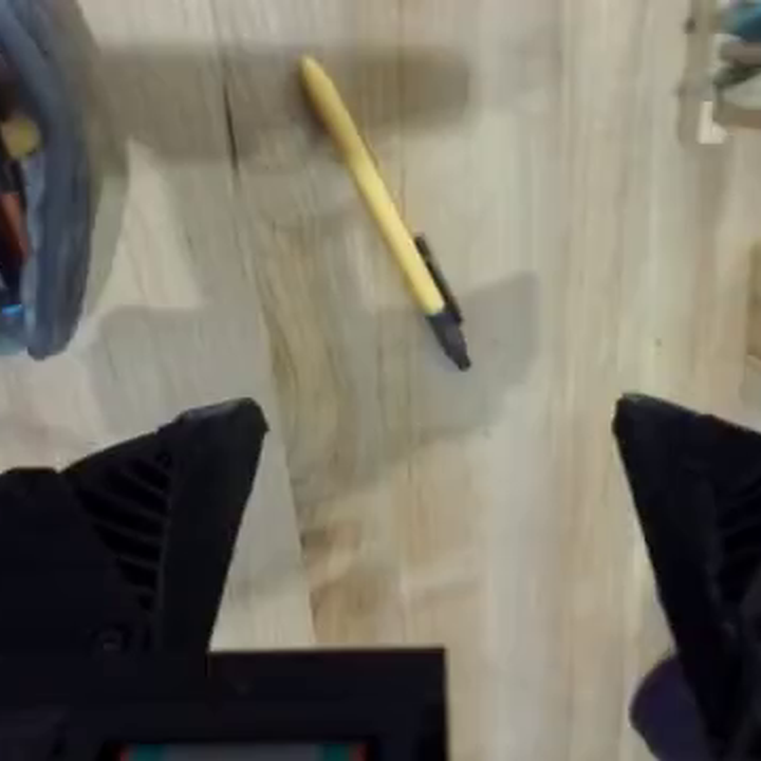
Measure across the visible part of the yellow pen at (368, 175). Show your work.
Actual size ≈ 14.4 cm
Opposite edges: (306, 58), (469, 364)
Size in the image = √((469 - 306)² + (364 - 58)²) = 347 px
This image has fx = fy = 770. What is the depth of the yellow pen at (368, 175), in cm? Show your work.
Depth = focal length · actual size / size in the image = 770 · 14.4 / 347 = 32.0 cm
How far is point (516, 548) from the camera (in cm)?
41.0
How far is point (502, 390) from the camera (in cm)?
36.9
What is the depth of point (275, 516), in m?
0.35
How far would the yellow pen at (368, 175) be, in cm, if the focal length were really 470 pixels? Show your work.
Depth = focal length · actual size / size in the image = 470 · 14.4 / 347 = 19.5 cm
